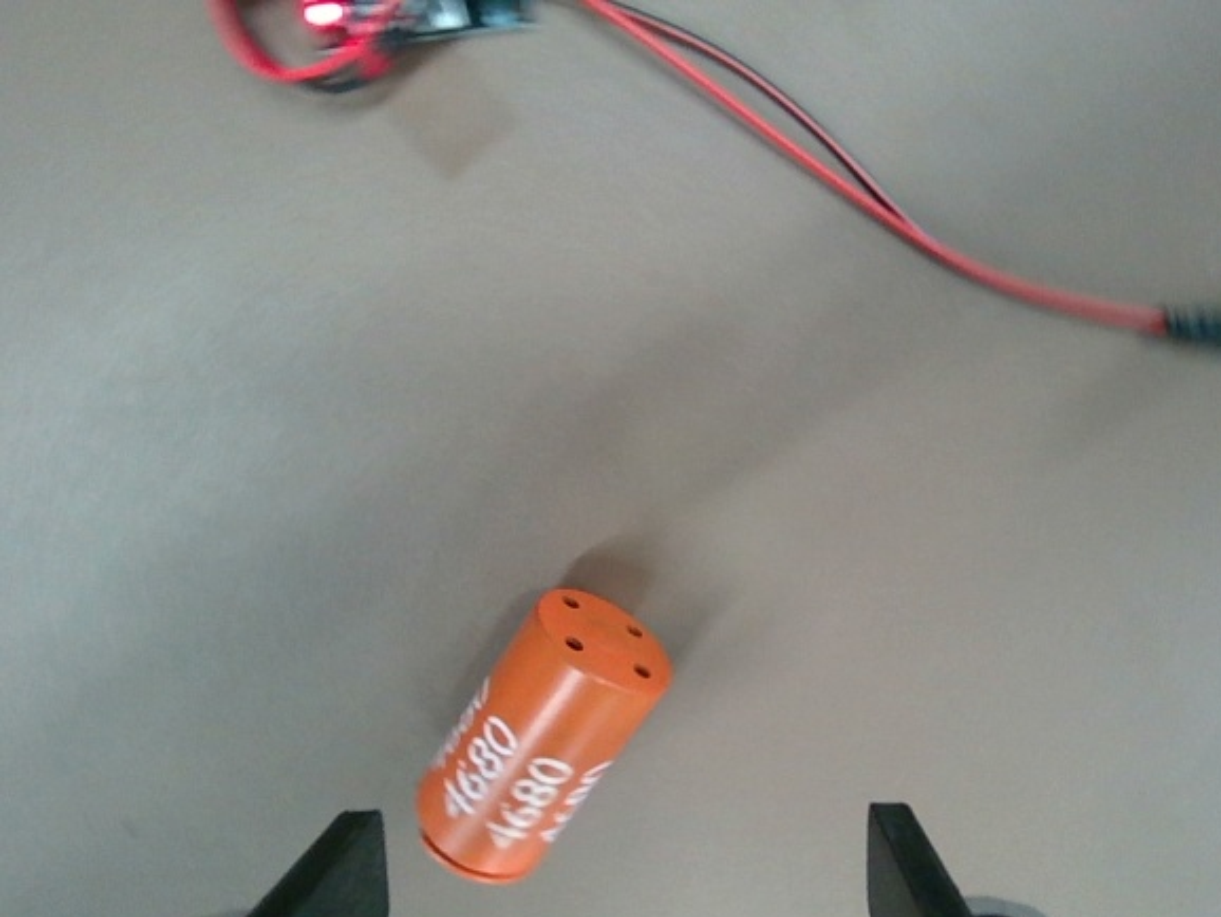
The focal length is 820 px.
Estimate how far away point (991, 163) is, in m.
0.21
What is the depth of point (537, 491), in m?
0.24
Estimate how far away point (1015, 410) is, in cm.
24.0
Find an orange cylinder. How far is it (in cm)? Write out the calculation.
Location: (579, 677)
Opposite edges: (446, 863), (624, 614)
Size in the image = √((624 - 446)² + (863 - 614)²) = 306 px
Real size ≈ 8.8 cm
Distance = focal length × real size / size in the image = 820 × 8.8 / 306 = 23.6 cm
